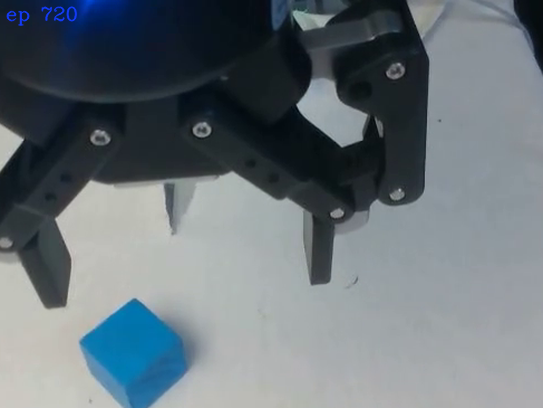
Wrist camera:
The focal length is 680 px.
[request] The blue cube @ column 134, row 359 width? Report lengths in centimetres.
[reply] around 6.2cm
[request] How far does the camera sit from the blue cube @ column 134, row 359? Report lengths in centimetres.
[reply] around 44.3cm
